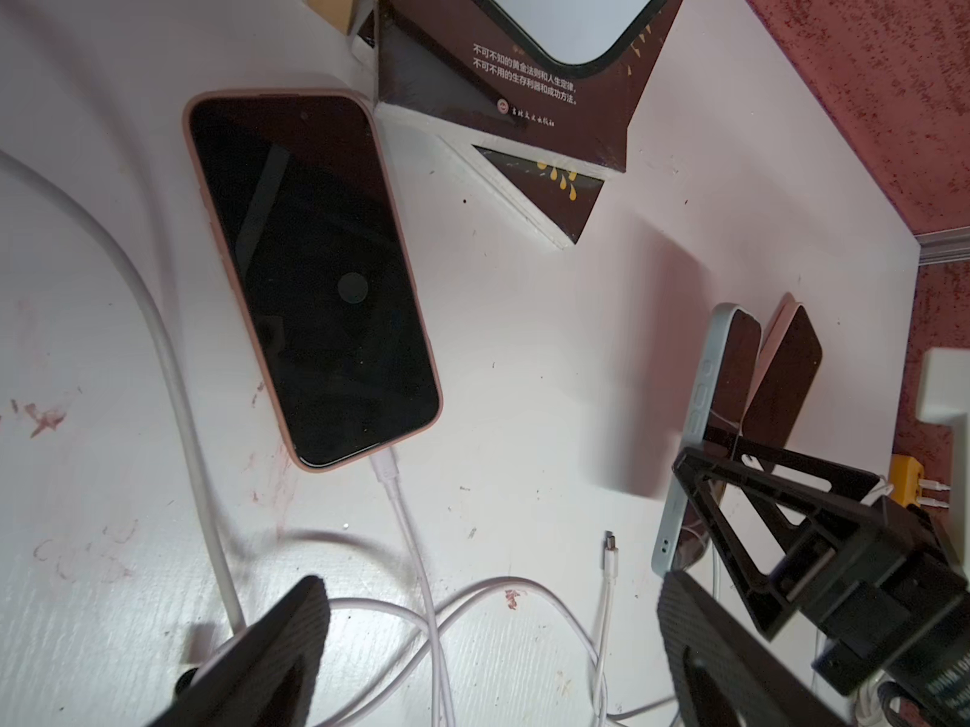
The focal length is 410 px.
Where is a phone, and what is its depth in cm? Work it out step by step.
Location: (286, 149)
Edges: (234, 290), (403, 244)
Size in pixels = √((403 − 234)² + (290 − 244)²) = 175 px
Actual size ≈ 7.3 cm
Distance = focal length × actual size / size in pixels = 410 × 7.3 / 175 = 17.1 cm
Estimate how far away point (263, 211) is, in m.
0.167
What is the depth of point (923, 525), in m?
0.191
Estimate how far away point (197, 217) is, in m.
0.164
